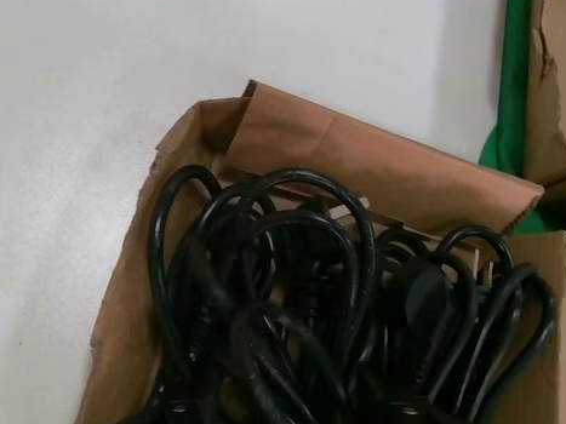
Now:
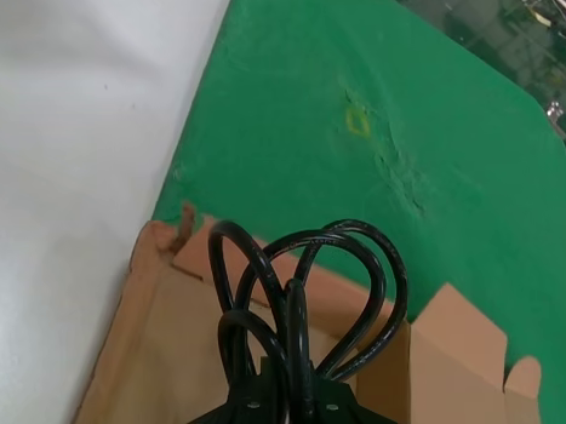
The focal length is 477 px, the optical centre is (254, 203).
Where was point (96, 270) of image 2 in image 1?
out of view
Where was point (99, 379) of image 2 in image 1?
[541, 0]
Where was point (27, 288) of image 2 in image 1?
out of view
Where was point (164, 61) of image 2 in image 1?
out of view
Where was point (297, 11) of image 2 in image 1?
out of view
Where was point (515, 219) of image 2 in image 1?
out of view
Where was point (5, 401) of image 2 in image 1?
[457, 31]
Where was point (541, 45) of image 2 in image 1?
out of view
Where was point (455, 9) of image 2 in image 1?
out of view
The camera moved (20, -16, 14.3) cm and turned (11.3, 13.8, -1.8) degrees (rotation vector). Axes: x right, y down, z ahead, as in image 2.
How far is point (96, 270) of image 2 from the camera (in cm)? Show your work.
In image 1: out of view, so can't triangulate
Depth ~ 31.2 cm
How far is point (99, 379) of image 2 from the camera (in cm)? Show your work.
In image 1: (541, 0)
Lens distortion: small
Corrected for the turn = (541, 0) rotated by (-11.3, -13.8, 1.8) degrees = (395, 124)
Parallax in x = 395 - 99 = 296 px
Pixels from centre = 395 - 254 = 141 px
Depth = (focal length * move right - pixels from centre * move ahead) / parallax = (477 * 20 - 141 * 14.3) / 296 = (9540 - 2016.3) / 296 = 7523.7 / 296 = 25.4 cm
